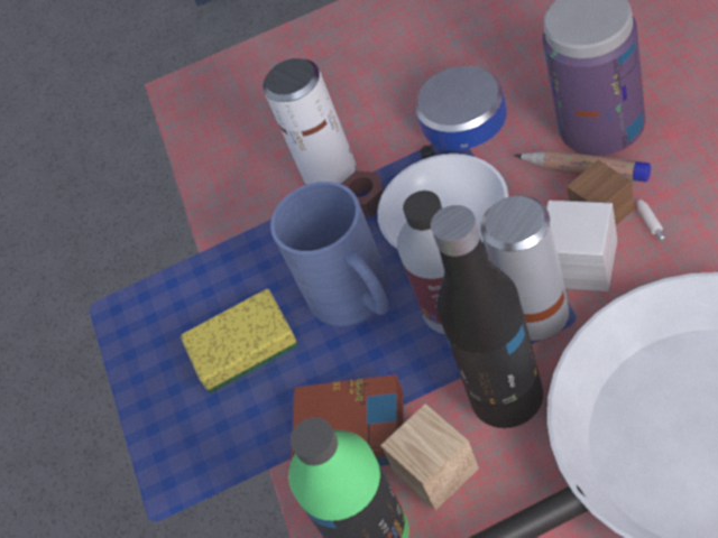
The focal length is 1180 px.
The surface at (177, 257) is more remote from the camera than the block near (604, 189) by forty-three inches.
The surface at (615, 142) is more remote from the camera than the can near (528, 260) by seven inches.
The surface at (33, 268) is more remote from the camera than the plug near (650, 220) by forty-six inches.
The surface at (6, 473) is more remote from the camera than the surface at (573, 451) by forty inches.
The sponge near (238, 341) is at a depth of forty-one inches.
